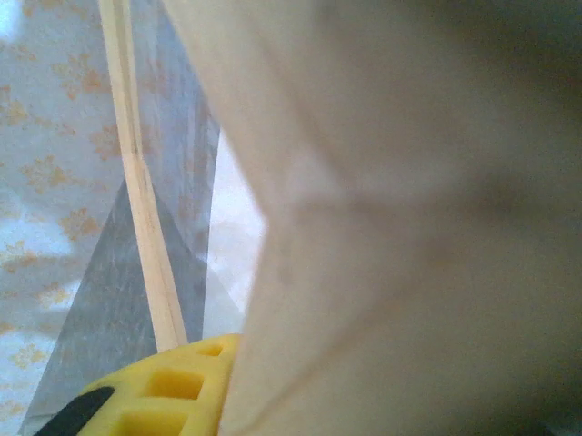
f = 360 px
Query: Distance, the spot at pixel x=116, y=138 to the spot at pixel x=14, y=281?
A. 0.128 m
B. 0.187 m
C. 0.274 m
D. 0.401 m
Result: C.
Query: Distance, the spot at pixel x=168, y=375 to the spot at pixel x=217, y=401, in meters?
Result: 0.013 m
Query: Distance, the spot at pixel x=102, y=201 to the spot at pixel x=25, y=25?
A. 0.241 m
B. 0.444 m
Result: A.
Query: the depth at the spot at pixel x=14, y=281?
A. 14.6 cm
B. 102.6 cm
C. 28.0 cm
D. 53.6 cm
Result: D.
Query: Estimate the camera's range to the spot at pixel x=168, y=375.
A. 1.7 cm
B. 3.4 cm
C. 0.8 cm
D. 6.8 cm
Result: D.
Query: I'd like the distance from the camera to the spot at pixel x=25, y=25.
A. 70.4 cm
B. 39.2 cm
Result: B.
